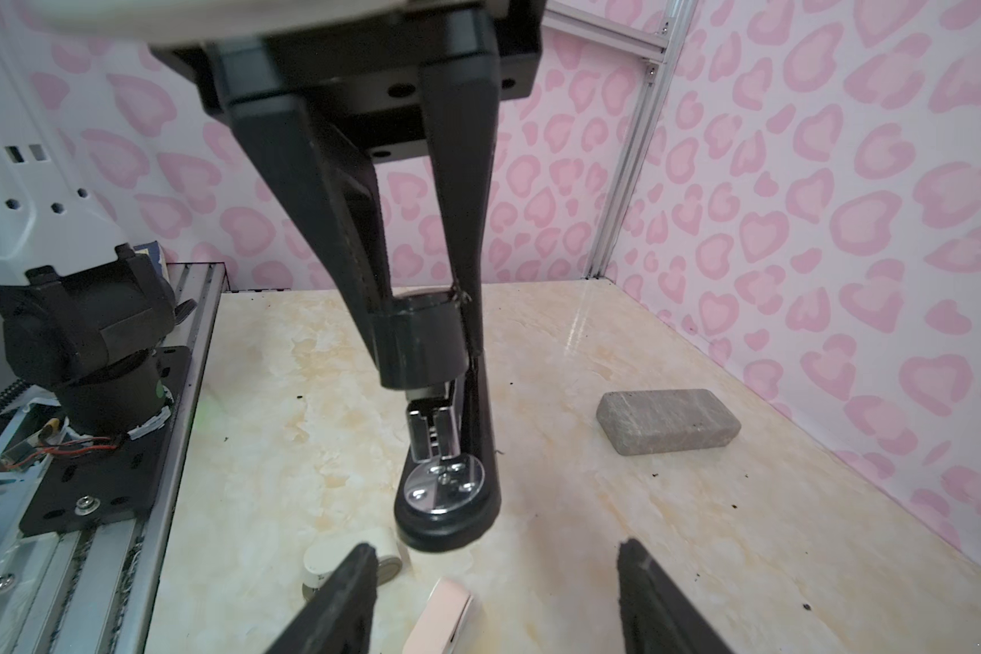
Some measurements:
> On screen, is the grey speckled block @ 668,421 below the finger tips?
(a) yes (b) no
(b)
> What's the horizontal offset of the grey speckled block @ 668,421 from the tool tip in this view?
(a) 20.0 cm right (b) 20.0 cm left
(a)
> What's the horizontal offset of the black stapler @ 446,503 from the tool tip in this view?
1.4 cm left.
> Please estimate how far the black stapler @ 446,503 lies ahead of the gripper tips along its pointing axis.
2.4 cm.
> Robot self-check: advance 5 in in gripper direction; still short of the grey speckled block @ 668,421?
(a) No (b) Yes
(b)
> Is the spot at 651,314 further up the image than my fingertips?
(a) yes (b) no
(a)
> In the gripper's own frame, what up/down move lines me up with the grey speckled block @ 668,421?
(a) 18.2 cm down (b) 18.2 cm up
(a)
